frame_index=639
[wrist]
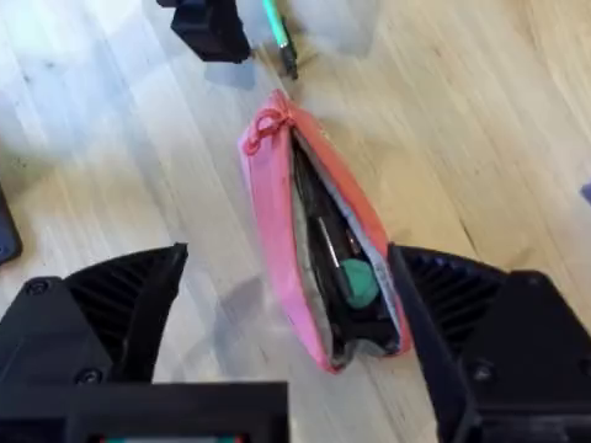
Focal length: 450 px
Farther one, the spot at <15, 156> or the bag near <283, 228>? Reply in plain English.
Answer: I'd go with the spot at <15, 156>.
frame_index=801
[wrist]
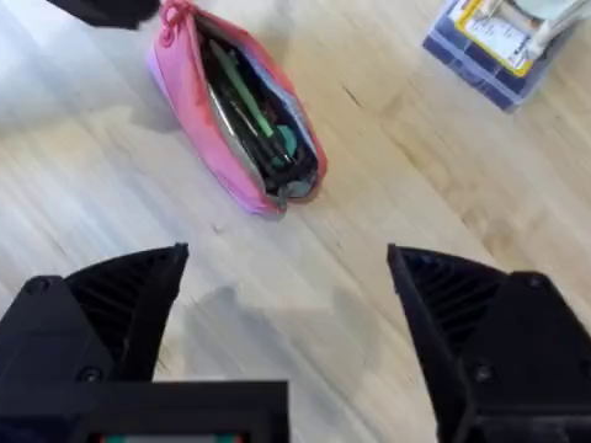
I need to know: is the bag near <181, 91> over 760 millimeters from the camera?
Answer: no
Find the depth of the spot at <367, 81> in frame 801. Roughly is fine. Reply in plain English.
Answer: I'd estimate 510 millimeters.
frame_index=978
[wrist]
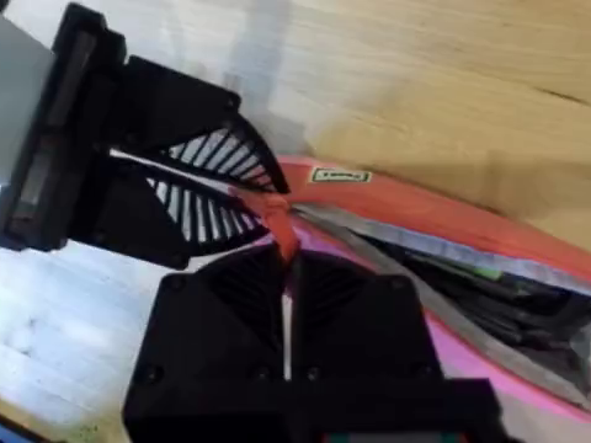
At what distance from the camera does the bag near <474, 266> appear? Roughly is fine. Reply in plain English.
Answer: Around 241 millimeters.
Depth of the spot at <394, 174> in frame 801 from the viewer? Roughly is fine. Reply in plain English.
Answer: 500 millimeters.
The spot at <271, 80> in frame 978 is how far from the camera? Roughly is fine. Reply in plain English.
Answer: Looks like 329 millimeters.
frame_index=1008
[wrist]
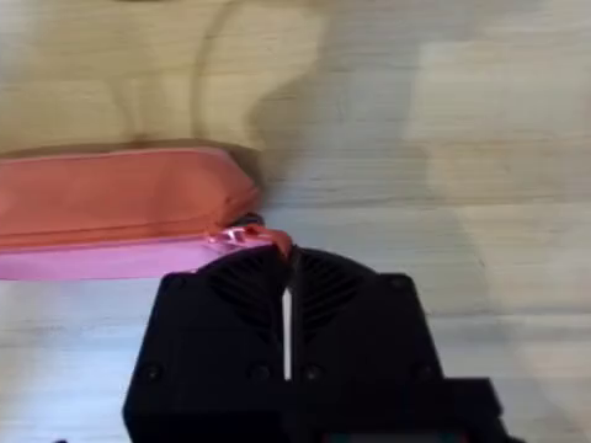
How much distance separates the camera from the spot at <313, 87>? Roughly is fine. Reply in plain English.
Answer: I'd estimate 285 millimeters.
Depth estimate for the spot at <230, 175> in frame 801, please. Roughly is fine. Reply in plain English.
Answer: The spot at <230, 175> in frame 801 sits about 425 millimeters away.
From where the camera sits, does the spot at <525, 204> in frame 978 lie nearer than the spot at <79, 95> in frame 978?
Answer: no
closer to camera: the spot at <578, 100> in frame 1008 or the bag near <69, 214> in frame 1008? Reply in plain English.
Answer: That's the bag near <69, 214> in frame 1008.
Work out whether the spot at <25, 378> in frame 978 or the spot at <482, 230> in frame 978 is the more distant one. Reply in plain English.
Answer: Looks like the spot at <25, 378> in frame 978.
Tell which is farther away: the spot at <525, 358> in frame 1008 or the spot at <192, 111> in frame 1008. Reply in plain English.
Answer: The spot at <525, 358> in frame 1008 sits farther back.
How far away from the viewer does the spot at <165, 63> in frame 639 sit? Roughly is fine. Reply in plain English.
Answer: The spot at <165, 63> in frame 639 sits about 437 millimeters away.
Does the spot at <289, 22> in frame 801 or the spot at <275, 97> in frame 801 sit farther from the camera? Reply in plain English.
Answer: The spot at <289, 22> in frame 801, I'd say.
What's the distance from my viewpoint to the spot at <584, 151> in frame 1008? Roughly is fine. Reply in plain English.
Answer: 301 millimeters from the camera.
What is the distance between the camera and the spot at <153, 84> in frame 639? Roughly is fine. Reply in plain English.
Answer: Its depth is about 435 millimeters.
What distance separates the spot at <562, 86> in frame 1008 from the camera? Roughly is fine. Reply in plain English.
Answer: About 286 millimeters.
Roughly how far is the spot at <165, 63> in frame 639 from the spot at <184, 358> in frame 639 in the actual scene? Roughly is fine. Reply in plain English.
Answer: 282 millimeters or so.
